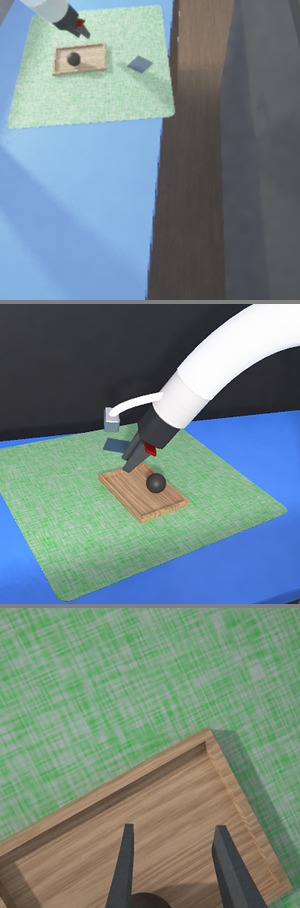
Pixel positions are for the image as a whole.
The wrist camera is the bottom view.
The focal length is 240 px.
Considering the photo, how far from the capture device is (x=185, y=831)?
0.154 meters

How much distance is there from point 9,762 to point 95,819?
5.9 cm

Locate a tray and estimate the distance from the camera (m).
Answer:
[168, 851], 0.153 m

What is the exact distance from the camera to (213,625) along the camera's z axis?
15.5 centimetres

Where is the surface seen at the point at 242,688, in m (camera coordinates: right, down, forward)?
(0.060, -0.046, 0.159)

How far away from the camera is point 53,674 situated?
143 millimetres

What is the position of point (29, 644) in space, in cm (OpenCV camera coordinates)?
(-7.0, -6.6, 14.0)

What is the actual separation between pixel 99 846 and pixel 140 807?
0.110ft

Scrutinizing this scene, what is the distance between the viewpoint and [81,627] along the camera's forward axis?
144 millimetres

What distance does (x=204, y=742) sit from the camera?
150 millimetres

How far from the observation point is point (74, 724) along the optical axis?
0.477 ft

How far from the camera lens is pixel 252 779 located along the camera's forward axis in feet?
0.532

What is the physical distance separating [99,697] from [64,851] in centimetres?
9.3

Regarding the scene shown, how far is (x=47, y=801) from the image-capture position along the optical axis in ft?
0.475
